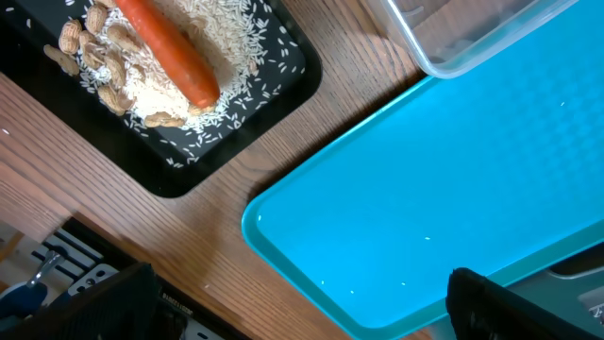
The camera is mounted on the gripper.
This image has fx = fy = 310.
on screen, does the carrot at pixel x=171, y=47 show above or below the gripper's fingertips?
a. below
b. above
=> b
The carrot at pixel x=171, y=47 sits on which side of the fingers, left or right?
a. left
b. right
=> a
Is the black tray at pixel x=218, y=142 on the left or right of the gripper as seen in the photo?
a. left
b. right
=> a
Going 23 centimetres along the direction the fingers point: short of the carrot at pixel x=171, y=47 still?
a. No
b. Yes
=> a
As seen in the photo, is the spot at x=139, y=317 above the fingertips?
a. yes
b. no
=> b
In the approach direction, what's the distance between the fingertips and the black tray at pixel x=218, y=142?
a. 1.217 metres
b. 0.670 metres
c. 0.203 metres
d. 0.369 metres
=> c
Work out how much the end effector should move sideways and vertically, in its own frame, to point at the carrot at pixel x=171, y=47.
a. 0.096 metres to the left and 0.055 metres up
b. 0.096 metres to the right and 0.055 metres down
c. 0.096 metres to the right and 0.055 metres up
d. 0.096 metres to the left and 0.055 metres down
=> a
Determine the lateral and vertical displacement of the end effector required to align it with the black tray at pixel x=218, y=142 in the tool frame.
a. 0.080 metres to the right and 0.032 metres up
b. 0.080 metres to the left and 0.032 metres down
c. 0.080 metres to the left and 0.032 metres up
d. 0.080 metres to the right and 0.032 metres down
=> b
